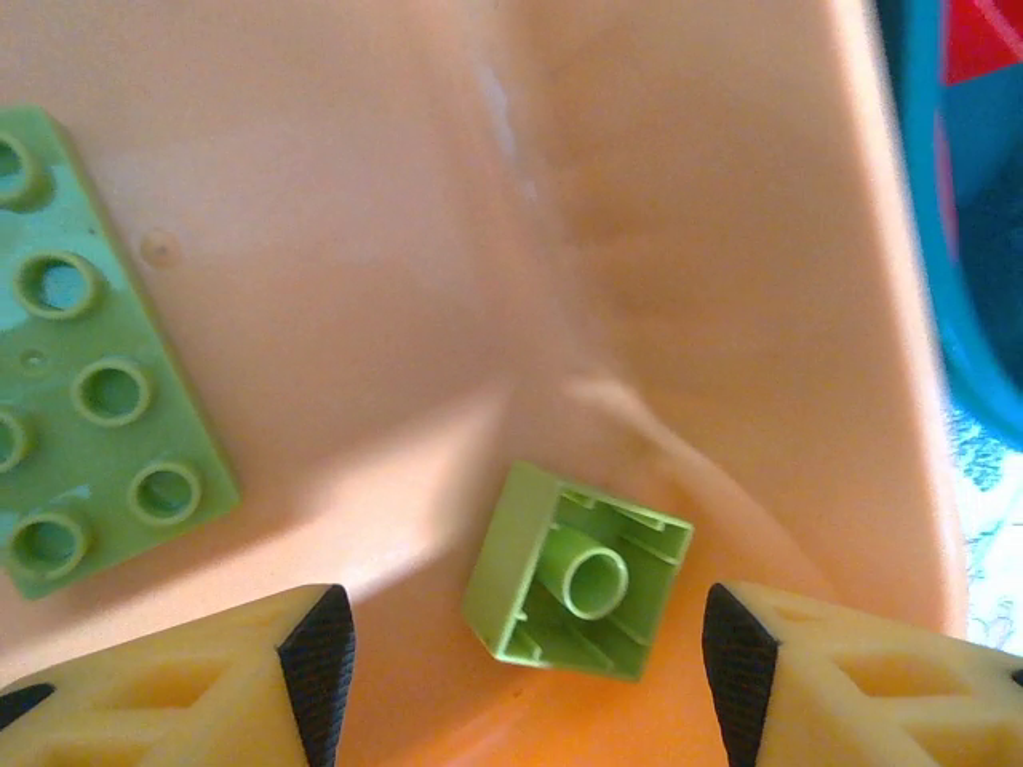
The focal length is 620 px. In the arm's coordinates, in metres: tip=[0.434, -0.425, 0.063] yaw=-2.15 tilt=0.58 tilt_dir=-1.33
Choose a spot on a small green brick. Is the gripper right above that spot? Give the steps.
Small green brick: at (579, 574)
Spot straight below the gripper: (488, 577)
Gap right in the image ≈ 0.017 m
Gap up in the image ≈ -0.002 m
Image right, in the arm's axes = (cos(yaw), sin(yaw)) = (cos(-2.15), sin(-2.15)) = (-0.547, -0.837)
Image up, in the arm's axes = (-sin(yaw), cos(yaw)) = (0.837, -0.547)
Move = gap right × image right + gap up × image up = 0.017 × (-0.547, -0.837) + (-0.002) × (0.837, -0.547) = (-0.011, -0.013) m
Target = tip + move = (0.434, -0.425) + (-0.011, -0.013) = (0.423, -0.438) m
Distance to move = √((-0.011)² + (-0.013)²) = 0.017 m
Lined up (within 0.02 m)? 0.017 < 0.02, so yes
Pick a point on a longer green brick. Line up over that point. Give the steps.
Longer green brick: at (90, 398)
Spot straight below the gripper: (488, 577)
Gap right in the image ≈ -0.059 m
Gap up in the image ≈ 0.033 m
Image right, in the arm's axes = (cos(yaw), sin(yaw)) = (cos(-2.15), sin(-2.15)) = (-0.547, -0.837)
Image up, in the arm's axes = (-sin(yaw), cos(yaw)) = (0.837, -0.547)
Move = gap right × image right + gap up × image up = -0.059 × (-0.547, -0.837) + 0.033 × (0.837, -0.547) = (0.060, 0.031) m
Target = tip + move = (0.434, -0.425) + (0.060, 0.031) = (0.494, -0.394) m
Distance to move = √(0.060² + 0.031²) = 0.068 m
Lined up before the move (within 0.02 m)? 0.068 ≥ 0.02, so no
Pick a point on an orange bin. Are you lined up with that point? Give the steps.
Orange bin: at (480, 240)
Spot straight below the gripper: (488, 577)
Gap right in the image ≈ 0.002 m
Gap up in the image ≈ 0.060 m
Image right, in the arm's axes = (cos(yaw), sin(yaw)) = (cos(-2.15), sin(-2.15)) = (-0.547, -0.837)
Image up, in the arm's axes = (-sin(yaw), cos(yaw)) = (0.837, -0.547)
Move = gap right × image right + gap up × image up = 0.002 × (-0.547, -0.837) + 0.060 × (0.837, -0.547) = (0.049, -0.034) m
Target = tip + move = (0.434, -0.425) + (0.049, -0.034) = (0.483, -0.459) m
Distance to move = √(0.049² + (-0.034)²) = 0.060 m
Lined up (within 0.02 m)? 0.060 ≥ 0.02, so no
